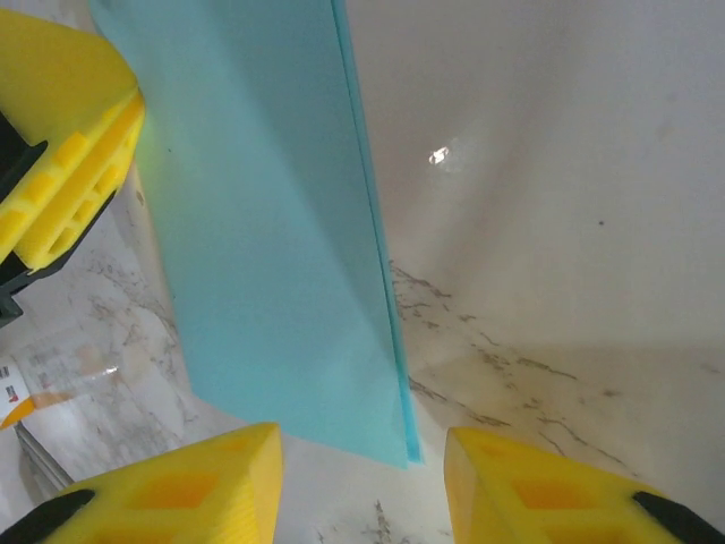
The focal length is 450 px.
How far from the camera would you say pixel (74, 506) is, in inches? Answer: Approx. 2.4 inches.
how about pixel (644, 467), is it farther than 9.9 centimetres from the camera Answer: Nope.
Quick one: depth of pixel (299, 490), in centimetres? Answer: Approx. 14.7 centimetres.
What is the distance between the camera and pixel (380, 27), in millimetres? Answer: Approx. 77 millimetres.
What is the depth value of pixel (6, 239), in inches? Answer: Approx. 4.0 inches.
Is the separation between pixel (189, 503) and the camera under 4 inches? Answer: Yep.
